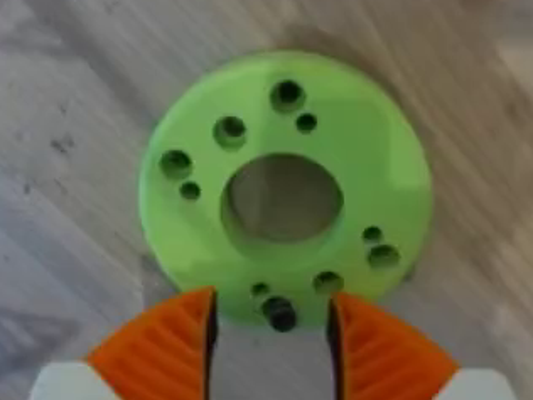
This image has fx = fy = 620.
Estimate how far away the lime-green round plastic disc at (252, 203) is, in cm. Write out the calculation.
True span ≈ 9.0 cm
Edge pixels: (152, 249), (411, 131)
Span in the image = √((411 − 152)² + (249 − 131)²) = 285 px
Depth = focal length × true span / span in the image = 620 × 9.0 / 285 = 19.6 cm
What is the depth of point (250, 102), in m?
0.189
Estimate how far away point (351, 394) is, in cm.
16.2
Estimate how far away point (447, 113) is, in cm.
18.8
